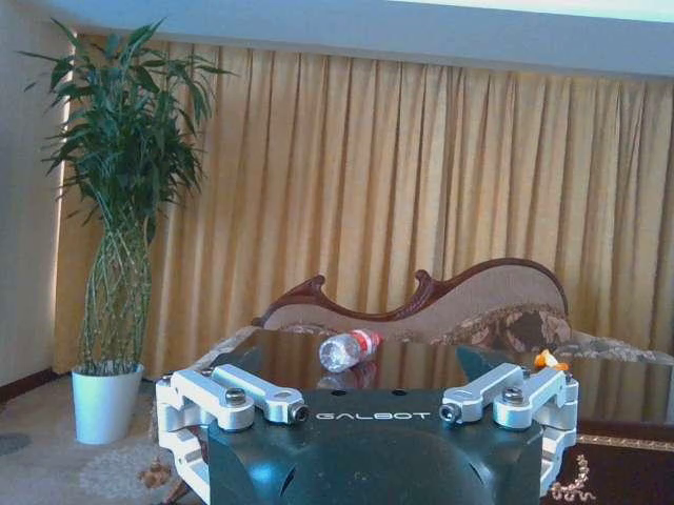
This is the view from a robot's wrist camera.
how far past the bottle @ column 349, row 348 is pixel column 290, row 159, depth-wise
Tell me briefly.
2.04m more distance.
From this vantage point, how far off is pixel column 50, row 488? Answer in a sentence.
I'd say 1.70m.
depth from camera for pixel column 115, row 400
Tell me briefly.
Estimated at 2.06m.
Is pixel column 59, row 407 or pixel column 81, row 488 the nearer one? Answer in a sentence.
I'd say pixel column 81, row 488.
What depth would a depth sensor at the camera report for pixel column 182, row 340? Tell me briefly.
About 2.79m.
